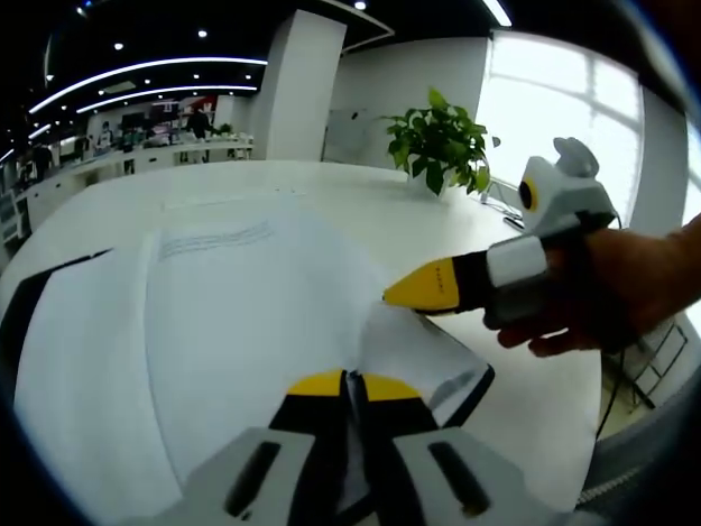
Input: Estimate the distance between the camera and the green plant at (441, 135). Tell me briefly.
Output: 615 mm from the camera.
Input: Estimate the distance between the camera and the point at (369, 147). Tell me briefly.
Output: 2836 mm from the camera.
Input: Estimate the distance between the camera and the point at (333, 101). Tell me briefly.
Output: 3167 mm from the camera.
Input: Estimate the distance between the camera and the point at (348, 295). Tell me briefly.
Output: 184 mm from the camera.
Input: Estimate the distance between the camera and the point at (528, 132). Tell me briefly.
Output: 1468 mm from the camera.
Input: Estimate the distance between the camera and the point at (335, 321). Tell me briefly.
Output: 159 mm from the camera.
